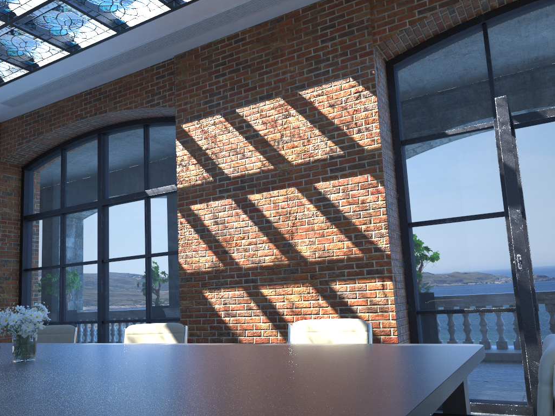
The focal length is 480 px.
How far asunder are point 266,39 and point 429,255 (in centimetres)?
281

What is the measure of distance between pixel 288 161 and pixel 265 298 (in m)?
1.39

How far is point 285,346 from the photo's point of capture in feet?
8.46

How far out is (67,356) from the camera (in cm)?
261

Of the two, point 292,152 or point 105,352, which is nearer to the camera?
point 105,352

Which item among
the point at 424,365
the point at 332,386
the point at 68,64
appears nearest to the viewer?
the point at 332,386

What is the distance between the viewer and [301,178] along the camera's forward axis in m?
4.78

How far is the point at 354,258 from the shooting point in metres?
4.39

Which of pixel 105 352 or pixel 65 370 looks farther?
pixel 105 352

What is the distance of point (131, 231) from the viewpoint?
6527 mm

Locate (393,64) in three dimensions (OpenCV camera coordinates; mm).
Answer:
(1156, -1429, 4880)

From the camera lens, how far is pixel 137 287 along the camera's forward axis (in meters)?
6.34

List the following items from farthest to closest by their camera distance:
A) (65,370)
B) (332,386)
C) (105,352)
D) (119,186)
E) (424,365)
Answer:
1. (119,186)
2. (105,352)
3. (65,370)
4. (424,365)
5. (332,386)

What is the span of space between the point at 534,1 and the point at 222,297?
13.2 ft

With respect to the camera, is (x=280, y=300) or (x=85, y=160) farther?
(x=85, y=160)

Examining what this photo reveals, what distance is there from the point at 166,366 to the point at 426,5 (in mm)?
3904

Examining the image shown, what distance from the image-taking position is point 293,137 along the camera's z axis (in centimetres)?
488

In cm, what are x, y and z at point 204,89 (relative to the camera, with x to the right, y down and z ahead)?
(-83, -135, 556)

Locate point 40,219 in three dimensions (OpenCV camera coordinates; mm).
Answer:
(-3711, 189, 7549)

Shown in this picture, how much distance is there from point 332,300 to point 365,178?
3.86 ft

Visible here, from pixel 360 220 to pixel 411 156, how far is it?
89cm

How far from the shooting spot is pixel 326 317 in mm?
4447

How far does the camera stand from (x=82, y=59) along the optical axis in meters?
5.83
